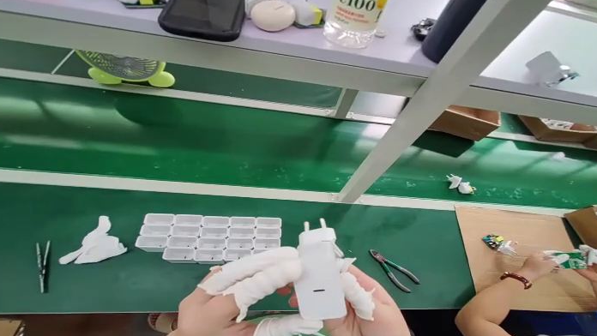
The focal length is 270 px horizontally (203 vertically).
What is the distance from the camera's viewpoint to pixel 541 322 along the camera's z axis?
0.665 meters

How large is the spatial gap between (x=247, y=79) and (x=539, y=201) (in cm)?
113.9

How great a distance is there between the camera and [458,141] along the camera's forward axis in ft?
3.518

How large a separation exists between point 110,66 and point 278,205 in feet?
2.303

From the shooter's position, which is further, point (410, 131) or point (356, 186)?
point (356, 186)

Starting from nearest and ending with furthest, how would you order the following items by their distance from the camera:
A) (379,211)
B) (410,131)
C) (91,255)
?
(410,131), (91,255), (379,211)

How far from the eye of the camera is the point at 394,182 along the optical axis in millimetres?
819

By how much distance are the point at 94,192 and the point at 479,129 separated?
1.185 meters

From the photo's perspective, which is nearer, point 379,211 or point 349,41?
point 349,41

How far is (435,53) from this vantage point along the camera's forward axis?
39.9cm

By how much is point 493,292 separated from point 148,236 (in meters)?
0.792

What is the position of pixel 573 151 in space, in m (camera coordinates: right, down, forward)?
(1.194, -0.090, 1.142)

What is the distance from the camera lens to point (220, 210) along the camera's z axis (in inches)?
24.96

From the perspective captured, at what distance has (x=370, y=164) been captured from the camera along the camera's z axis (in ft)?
1.858

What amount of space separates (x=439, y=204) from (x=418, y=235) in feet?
0.545

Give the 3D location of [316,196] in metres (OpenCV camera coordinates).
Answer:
(0.048, 0.102, 0.703)

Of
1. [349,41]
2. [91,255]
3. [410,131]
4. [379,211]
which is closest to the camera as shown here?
[349,41]

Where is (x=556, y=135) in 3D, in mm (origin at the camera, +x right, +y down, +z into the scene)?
(1028, -166, 1071)

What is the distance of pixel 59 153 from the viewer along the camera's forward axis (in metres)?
0.817

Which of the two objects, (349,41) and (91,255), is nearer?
(349,41)

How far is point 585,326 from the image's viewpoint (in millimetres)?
692

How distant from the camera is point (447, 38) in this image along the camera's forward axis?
38.6cm

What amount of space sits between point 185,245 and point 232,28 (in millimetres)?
487
